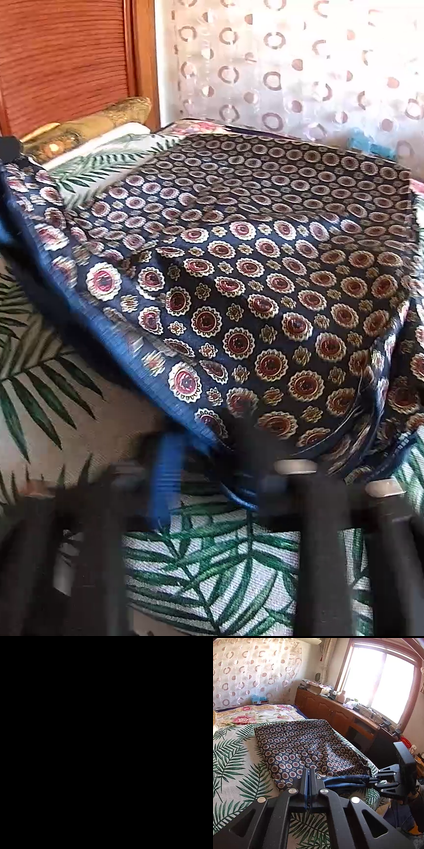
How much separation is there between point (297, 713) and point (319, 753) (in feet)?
3.814

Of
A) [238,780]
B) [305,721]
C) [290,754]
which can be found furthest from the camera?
[305,721]

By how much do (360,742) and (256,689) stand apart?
83.12 inches

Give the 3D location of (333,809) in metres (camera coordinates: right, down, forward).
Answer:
(0.011, 0.045, 0.058)

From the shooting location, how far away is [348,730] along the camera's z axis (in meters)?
1.444

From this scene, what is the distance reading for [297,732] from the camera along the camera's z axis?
0.319 m

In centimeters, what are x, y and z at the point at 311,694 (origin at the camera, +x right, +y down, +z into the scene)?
(-10.8, -95.3, 176.8)

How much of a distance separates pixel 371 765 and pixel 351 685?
1.861 m

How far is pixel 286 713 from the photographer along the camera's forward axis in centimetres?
119.6

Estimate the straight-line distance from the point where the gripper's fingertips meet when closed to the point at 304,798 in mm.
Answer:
54

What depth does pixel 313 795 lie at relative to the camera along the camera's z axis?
0.254ft

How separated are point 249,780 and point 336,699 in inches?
74.30

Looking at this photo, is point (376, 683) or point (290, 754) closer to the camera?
point (290, 754)

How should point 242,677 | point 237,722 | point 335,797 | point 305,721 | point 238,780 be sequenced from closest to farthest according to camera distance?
1. point 335,797
2. point 238,780
3. point 305,721
4. point 237,722
5. point 242,677

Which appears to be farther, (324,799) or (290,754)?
(290,754)

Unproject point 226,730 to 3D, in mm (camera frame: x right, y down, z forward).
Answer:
(-313, -50, 235)

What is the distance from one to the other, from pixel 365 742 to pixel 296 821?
5.038ft

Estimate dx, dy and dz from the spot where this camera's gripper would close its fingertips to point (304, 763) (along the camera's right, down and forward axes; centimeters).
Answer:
(-2.0, 1.0, 10.8)

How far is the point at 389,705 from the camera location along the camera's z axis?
4.198 feet

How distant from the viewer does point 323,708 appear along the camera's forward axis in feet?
5.472

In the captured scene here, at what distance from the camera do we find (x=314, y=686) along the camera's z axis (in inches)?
67.01

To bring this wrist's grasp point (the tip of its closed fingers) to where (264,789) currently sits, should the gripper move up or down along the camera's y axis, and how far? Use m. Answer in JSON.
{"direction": "down", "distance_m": 0.051}

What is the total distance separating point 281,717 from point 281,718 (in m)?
0.041

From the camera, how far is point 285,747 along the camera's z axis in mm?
255

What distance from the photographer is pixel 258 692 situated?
1493mm

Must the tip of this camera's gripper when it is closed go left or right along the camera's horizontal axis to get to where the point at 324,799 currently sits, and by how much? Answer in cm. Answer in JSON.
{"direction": "right", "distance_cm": 1.9}

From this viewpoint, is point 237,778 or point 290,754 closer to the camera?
point 237,778
